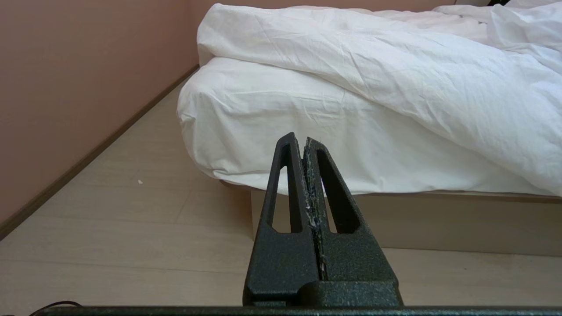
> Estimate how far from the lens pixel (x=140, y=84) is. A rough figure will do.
Around 178 cm.
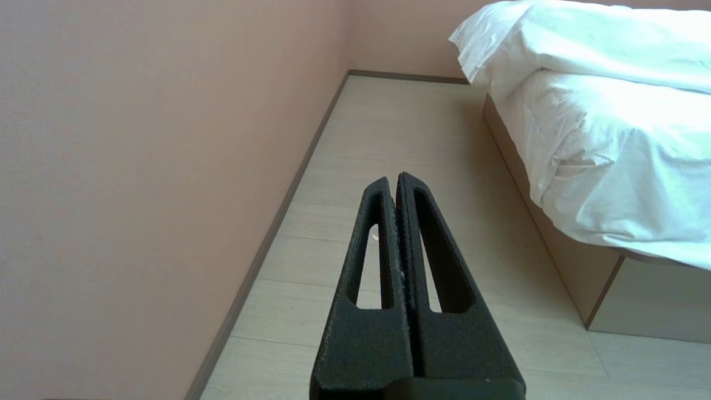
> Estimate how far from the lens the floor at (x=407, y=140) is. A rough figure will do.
Around 192 cm.
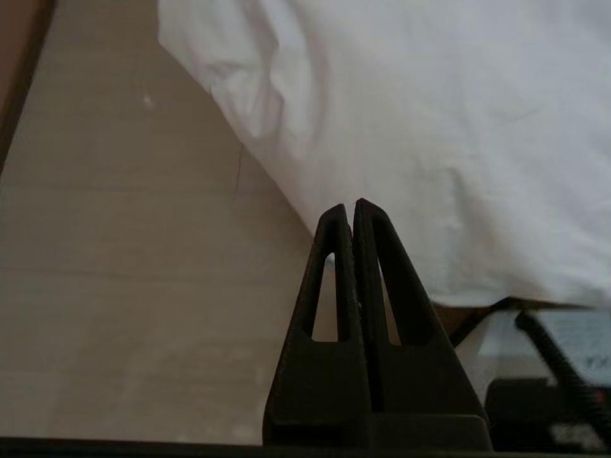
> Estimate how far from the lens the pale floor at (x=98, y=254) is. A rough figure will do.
Around 88 cm.
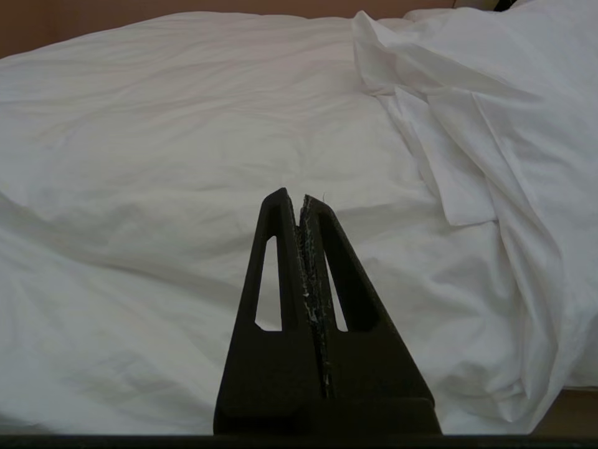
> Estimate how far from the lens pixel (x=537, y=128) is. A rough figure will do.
Around 42 cm.
